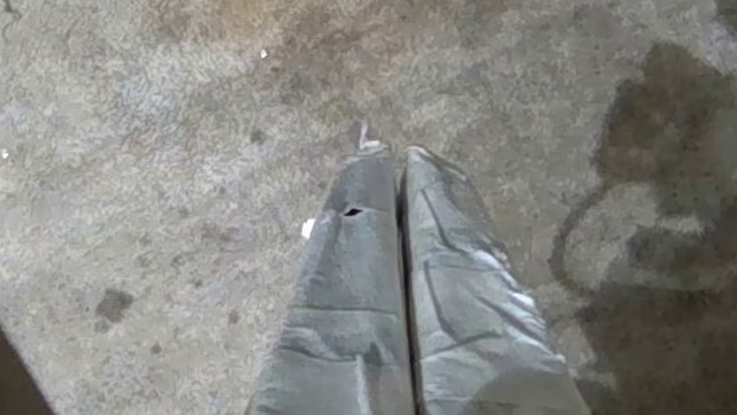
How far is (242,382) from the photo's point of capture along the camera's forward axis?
0.53m

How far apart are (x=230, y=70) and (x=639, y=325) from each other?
284 millimetres

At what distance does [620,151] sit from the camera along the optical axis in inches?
19.98

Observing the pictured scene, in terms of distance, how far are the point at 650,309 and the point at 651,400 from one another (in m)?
0.06

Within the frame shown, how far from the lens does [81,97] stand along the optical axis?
0.50m

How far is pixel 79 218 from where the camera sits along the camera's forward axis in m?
0.51

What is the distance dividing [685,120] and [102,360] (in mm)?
372

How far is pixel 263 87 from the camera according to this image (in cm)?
49.9

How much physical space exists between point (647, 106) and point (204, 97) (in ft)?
0.83

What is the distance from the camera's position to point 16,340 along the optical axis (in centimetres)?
51.8

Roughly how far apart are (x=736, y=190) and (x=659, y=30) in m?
0.10

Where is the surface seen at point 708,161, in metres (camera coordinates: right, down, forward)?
(0.193, -0.026, 0.509)

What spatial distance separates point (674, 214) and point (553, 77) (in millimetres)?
107

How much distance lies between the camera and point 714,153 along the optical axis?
1.668ft

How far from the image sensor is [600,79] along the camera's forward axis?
50.1 centimetres

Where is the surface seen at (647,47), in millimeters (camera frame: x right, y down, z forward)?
(156, -90, 499)

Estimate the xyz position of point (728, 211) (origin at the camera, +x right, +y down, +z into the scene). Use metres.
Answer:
(0.207, 0.002, 0.513)

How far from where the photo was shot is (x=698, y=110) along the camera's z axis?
505 millimetres
